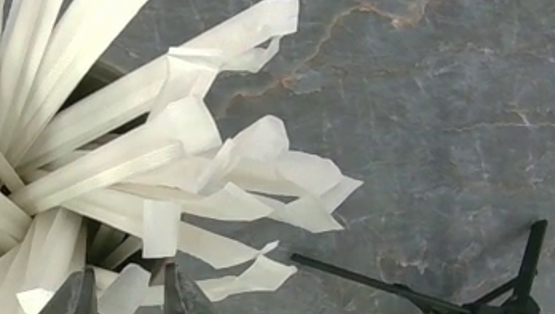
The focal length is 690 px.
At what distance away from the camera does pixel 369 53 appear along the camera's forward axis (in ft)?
1.591

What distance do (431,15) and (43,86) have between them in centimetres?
34.6

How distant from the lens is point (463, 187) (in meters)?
0.496

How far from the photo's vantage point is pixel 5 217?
0.207 meters

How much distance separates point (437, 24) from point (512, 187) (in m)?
0.123

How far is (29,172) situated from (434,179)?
0.308 meters

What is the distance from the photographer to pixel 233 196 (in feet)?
0.561

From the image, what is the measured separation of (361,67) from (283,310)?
169 millimetres

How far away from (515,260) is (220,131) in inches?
8.85

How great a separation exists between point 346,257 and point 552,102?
20.4 cm

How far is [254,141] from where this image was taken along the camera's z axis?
17.5 centimetres

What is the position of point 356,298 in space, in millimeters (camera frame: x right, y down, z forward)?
(47, 89, 444)

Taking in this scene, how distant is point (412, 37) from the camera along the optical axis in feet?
1.649

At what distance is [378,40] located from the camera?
19.30 inches

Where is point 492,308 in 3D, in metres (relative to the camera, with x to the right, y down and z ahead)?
(0.115, 0.084, 0.404)

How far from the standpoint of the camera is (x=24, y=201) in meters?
0.228

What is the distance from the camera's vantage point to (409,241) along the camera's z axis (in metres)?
0.469

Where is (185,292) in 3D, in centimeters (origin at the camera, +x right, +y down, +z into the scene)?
(-1.7, 2.5, 12.5)
